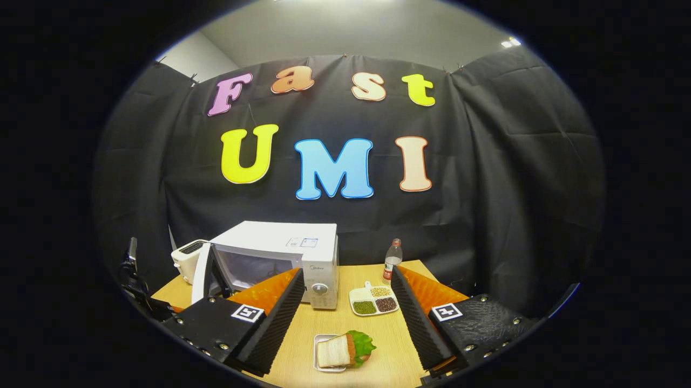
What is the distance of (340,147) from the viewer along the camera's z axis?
2.399ft

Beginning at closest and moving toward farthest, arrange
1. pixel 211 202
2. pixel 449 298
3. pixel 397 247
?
pixel 449 298, pixel 397 247, pixel 211 202

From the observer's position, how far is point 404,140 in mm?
751

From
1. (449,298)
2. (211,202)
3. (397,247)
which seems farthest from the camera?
(211,202)

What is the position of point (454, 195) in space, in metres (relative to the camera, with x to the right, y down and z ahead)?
(0.555, -0.011, 0.770)

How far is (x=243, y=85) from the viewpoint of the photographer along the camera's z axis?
0.608m

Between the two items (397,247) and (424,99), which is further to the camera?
(424,99)

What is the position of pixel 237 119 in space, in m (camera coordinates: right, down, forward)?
(-0.537, -0.436, 0.641)

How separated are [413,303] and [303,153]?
2.421 ft

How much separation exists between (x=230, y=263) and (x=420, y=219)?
0.859 m

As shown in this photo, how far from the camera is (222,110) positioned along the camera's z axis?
24.16 inches

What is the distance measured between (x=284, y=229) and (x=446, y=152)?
0.864m

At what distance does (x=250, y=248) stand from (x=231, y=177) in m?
0.455

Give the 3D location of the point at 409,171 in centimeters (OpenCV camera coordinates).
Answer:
(29.5, -14.3, 76.8)

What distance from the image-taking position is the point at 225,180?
676mm

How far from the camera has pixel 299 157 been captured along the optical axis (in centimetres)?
71.5

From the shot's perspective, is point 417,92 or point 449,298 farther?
point 417,92

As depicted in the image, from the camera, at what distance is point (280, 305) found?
8.2cm

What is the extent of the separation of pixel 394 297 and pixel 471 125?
101.1cm

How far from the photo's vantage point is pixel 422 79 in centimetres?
70.5

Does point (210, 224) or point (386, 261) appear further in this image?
point (210, 224)

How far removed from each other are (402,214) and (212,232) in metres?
0.997

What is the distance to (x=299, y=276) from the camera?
130 millimetres
